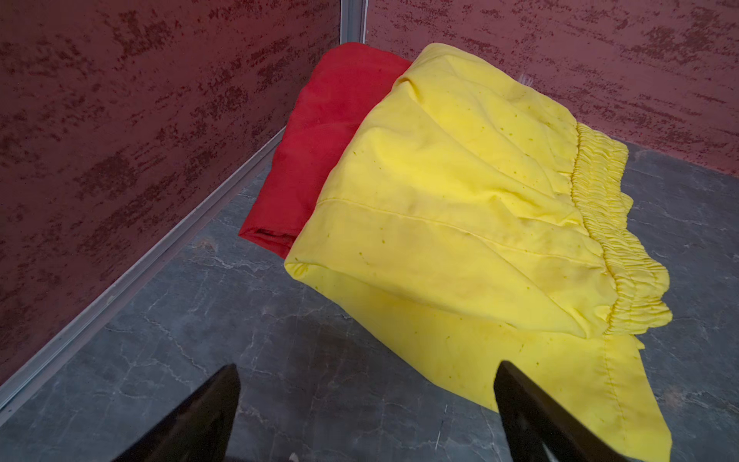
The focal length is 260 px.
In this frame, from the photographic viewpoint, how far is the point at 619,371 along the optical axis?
0.601 feet

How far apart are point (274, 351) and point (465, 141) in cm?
21.5

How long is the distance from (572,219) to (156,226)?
38.3 cm

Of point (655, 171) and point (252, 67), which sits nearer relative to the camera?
point (252, 67)

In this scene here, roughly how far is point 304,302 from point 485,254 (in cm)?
13.6

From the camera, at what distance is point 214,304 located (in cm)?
19.4

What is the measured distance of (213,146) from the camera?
0.29 metres

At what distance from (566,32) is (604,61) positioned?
66 millimetres

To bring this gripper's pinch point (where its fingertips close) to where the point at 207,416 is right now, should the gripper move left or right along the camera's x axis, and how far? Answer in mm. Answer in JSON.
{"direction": "left", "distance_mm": 46}

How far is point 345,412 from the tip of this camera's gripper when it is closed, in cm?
9.4

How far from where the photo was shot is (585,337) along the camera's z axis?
176 millimetres

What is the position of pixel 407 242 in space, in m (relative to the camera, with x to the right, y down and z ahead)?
(0.026, 0.008, 0.165)

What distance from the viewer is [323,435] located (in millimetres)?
158

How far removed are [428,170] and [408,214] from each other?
0.139 feet

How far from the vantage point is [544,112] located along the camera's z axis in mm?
263

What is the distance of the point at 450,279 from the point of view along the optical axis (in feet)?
0.52

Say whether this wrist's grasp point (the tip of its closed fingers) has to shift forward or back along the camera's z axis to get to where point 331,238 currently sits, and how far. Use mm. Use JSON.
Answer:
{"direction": "forward", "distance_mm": 63}

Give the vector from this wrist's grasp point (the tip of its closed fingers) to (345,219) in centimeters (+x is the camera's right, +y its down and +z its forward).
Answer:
(-1.3, -5.7, 7.1)

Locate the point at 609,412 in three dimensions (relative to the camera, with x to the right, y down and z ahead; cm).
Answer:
(15.6, 11.1, 16.7)

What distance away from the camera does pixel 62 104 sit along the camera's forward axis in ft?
0.53

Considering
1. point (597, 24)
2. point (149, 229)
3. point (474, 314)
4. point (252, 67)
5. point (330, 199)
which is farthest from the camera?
point (597, 24)

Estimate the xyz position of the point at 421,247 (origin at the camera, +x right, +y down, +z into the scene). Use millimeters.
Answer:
(34, 11, 165)

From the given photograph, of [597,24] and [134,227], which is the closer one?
[134,227]

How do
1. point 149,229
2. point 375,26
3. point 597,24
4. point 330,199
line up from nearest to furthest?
point 330,199 < point 149,229 < point 597,24 < point 375,26

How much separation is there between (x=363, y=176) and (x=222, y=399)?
0.460 feet

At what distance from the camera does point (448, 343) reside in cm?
17.6

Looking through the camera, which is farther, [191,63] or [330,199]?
[191,63]
